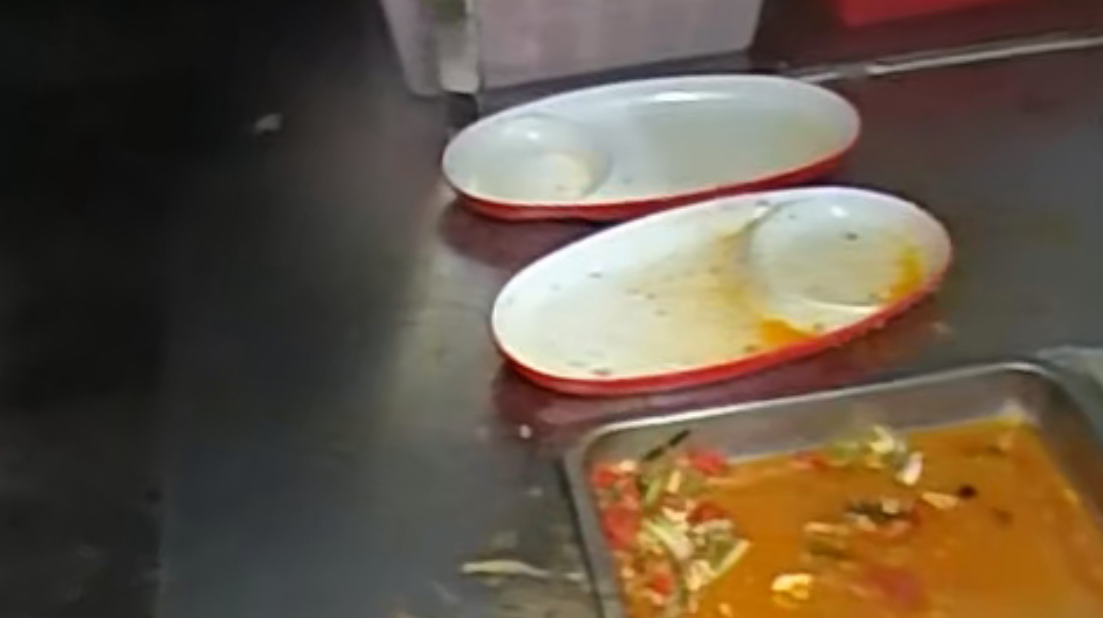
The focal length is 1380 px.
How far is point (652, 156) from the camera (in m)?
1.092
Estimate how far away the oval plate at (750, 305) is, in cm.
98.1
